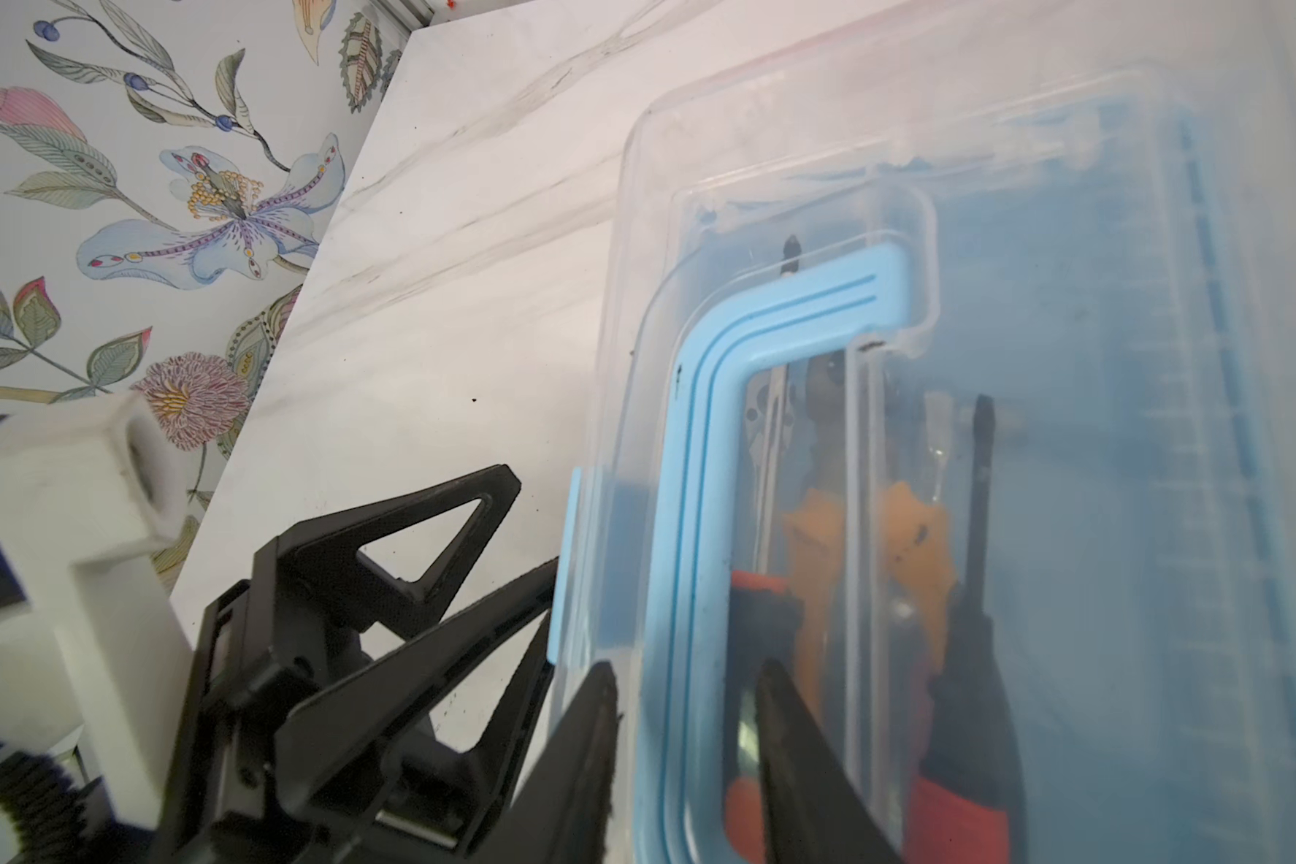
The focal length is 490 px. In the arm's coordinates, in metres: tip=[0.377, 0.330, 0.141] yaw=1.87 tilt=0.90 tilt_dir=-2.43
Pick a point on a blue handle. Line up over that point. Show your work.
Blue handle: pixel (706, 456)
Going straight down, the gripper lands at: (685, 691)
Offset right in the picture ≈ 0.004 m
Offset up in the picture ≈ 0.046 m
Picture right, in the arm's axes = (cos(yaw), sin(yaw)) = (cos(1.87), sin(1.87)) = (-0.295, 0.956)
Picture up, in the arm's axes = (-sin(yaw), cos(yaw)) = (-0.956, -0.295)
Move = offset right × picture right + offset up × picture up = 0.004 × (-0.295, 0.956) + 0.046 × (-0.956, -0.295) = (-0.045, -0.010) m
Goal = tip + move = (0.377, 0.330) + (-0.045, -0.010) = (0.332, 0.320) m
Distance to move = √((-0.045)² + (-0.010)²) = 0.046 m
Lined up to begin with (within 0.02 m)? 0.046 ≥ 0.02, so no
